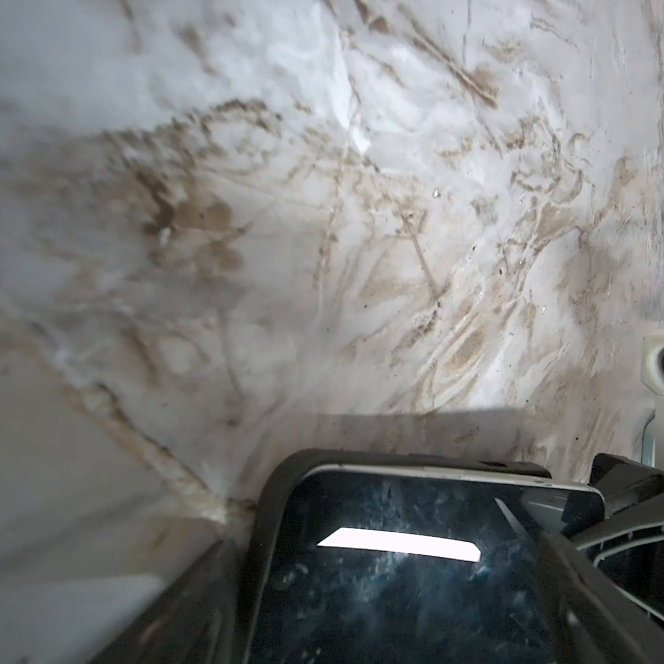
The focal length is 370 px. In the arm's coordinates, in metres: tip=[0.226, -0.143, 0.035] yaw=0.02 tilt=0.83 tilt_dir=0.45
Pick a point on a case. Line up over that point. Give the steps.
Case: pixel (264, 534)
Where the gripper would land: (348, 539)
Error right in the picture ≈ -0.020 m
Error up in the picture ≈ 0.007 m
Picture right, in the arm's axes = (cos(yaw), sin(yaw)) = (cos(0.02), sin(0.02)) = (1.000, 0.020)
Picture up, in the arm's axes = (-sin(yaw), cos(yaw)) = (-0.020, 1.000)
Move = error right × picture right + error up × picture up = -0.020 × (1.000, 0.020) + 0.007 × (-0.020, 1.000) = (-0.020, 0.007) m
New position = tip + move = (0.226, -0.143) + (-0.020, 0.007) = (0.206, -0.136) m
Length of the move = √((-0.020)² + 0.007²) = 0.021 m
Lined up to begin with (within 0.02 m)? 0.021 ≥ 0.02, so no
